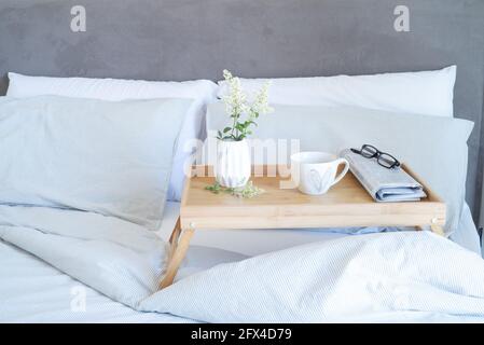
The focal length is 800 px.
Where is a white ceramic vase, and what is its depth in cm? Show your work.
Position in the image: (233, 163)
Endpoints: (231, 140), (233, 187)
Span in the image = sqrt((233 - 231)^2 + (187 - 140)^2) = 47 px
Real span: about 10.1 cm
Depth = focal length * real span / span in the image = 800 * 10.1 / 47 = 171.9 cm
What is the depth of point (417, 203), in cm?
165.6
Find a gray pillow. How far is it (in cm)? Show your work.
Position in the image: (377, 130)
Endpoints: (211, 105), (466, 163)
Span in the image = sqrt((466 - 211)^2 + (163 - 105)^2) = 262 px
Real span: about 63.9 cm
Depth = focal length * real span / span in the image = 800 * 63.9 / 262 = 195.1 cm
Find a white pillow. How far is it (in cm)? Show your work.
Position in the image: (364, 92)
Endpoints: (220, 90), (453, 92)
Span in the image = sqrt((453 - 220)^2 + (92 - 90)^2) = 233 px
Real span: about 61.2 cm
Depth = focal length * real span / span in the image = 800 * 61.2 / 233 = 210.1 cm
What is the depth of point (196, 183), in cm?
179.6
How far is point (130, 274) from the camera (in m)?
1.616
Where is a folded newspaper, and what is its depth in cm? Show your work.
Position in the image: (384, 180)
Endpoints: (340, 154), (420, 198)
Span in the image = sqrt((420 - 340)^2 + (198 - 154)^2) = 91 px
Real span: about 19.5 cm
Depth = focal length * real span / span in the image = 800 * 19.5 / 91 = 171.4 cm
